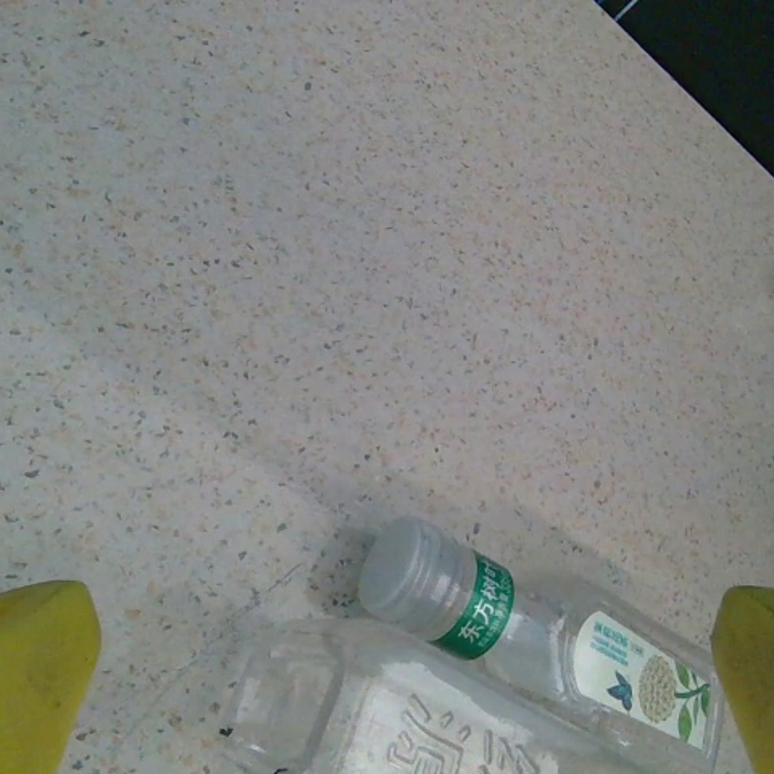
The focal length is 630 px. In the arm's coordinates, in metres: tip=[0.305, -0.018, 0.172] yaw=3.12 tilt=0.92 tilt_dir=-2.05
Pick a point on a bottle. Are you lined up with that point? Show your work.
Bottle: pixel (582, 653)
Where the gripper would land if lowered vertically: (178, 601)
Error right in the image: about 0.137 m
Error up in the image: about -0.017 m
Image right, in the arm's axes = (cos(yaw), sin(yaw)) = (cos(3.12), sin(3.12)) = (-1.000, 0.022)
Image up, in the arm's axes = (-sin(yaw), cos(yaw)) = (-0.022, -1.000)
Move = error right * image right + error up * image up = 0.137 * (-1.000, 0.022) + (-0.017) * (-0.022, -1.000) = (-0.137, 0.020) m
Goal = tip + move = (0.305, -0.018) + (-0.137, 0.020) = (0.168, 0.002) m
Length of the move = sqrt((-0.137)^2 + 0.020^2) = 0.138 m
Lined up (within 0.02 m)? 0.138 >= 0.02, so no
